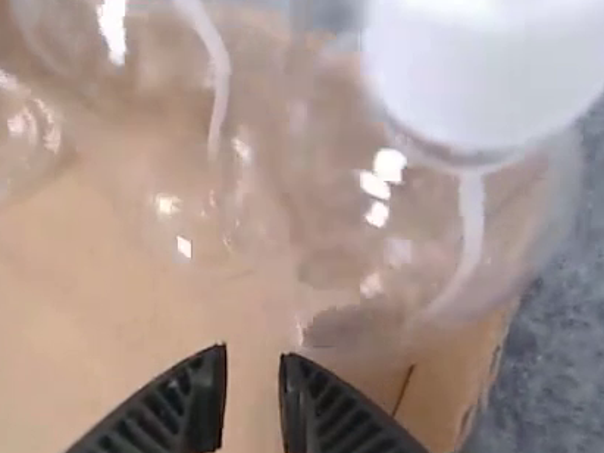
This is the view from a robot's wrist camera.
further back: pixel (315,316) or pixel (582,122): pixel (582,122)
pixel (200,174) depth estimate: 180mm
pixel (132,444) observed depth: 100mm
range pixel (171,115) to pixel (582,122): 118mm
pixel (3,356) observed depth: 160mm
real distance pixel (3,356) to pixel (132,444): 76mm
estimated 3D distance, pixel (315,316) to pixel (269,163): 42mm
